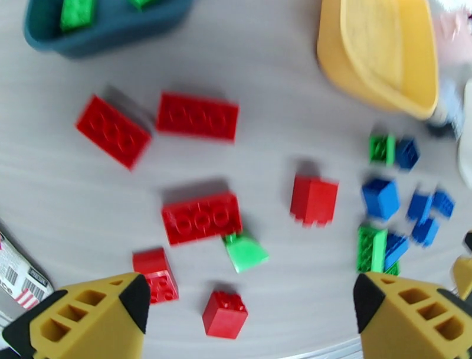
How far across, left or right, is the yellow tub at pixel (377, 59) from the jaws?
17.1 cm right
What forward distance along the approach axis separates the fingertips from the yellow tub at pixel (377, 59)?
23.6 cm
Please tell me how far I should go up or down in the tool frame to center on the yellow tub at pixel (377, 59).
9.8 cm up
